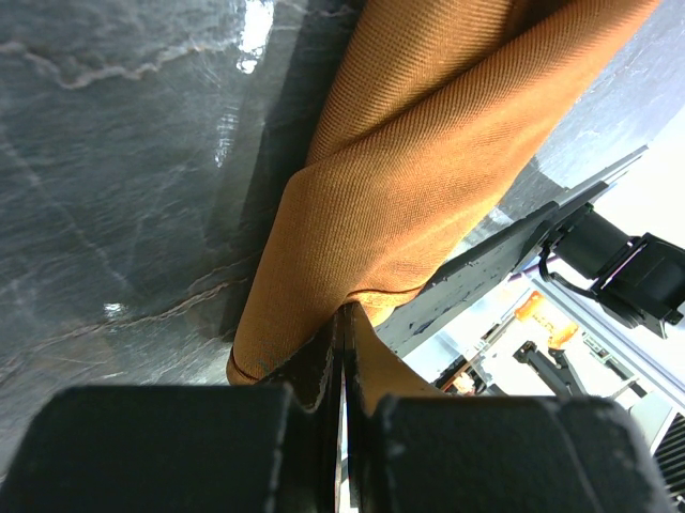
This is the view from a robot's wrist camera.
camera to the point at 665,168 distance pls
66.4 cm
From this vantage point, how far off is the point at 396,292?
14.9 cm
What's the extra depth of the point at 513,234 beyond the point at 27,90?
28.6 cm
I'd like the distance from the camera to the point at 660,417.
84.6 cm
